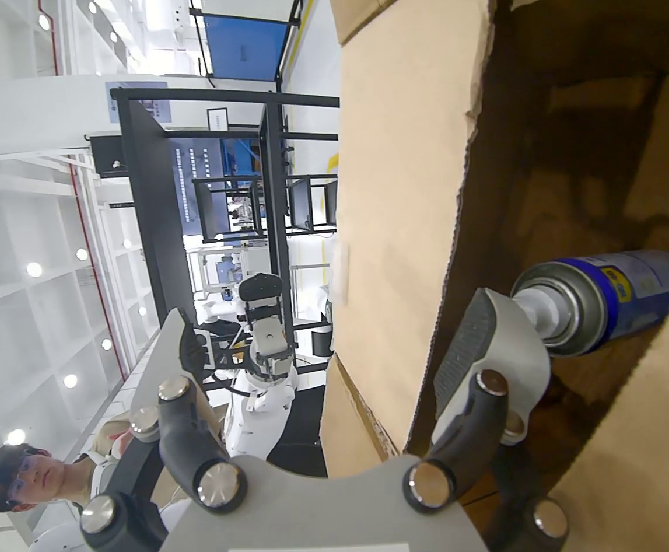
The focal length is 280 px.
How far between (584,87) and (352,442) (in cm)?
28.3

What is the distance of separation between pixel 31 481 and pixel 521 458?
1.215 metres

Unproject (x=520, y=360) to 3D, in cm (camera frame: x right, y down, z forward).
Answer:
(5.1, 2.4, 7.7)

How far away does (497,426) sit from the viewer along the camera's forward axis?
0.066m

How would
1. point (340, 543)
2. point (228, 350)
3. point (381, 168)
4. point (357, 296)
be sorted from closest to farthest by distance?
point (340, 543) → point (381, 168) → point (357, 296) → point (228, 350)

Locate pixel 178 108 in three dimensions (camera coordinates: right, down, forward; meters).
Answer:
(-1.709, -1.798, 2.983)

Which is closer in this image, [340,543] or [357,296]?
[340,543]

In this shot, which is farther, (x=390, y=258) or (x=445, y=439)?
(x=390, y=258)

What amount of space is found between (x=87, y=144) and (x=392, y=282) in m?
4.174

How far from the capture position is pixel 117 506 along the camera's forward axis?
0.062m

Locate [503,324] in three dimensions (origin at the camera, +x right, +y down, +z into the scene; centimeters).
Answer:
(4.8, 1.5, 8.1)

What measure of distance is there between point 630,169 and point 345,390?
233 millimetres

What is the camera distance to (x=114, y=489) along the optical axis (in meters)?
0.067

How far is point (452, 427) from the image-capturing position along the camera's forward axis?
6.9 centimetres

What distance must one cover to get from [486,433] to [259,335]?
33.2 cm

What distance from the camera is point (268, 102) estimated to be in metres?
0.657

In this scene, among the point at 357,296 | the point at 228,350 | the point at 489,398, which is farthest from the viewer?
the point at 228,350

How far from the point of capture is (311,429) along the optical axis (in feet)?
2.756

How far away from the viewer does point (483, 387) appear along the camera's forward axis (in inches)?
2.83

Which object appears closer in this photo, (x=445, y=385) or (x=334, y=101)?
(x=445, y=385)

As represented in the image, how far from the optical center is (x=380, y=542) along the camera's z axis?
50 millimetres

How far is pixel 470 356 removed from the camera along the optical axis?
0.084m

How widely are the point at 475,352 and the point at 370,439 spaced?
0.129 meters
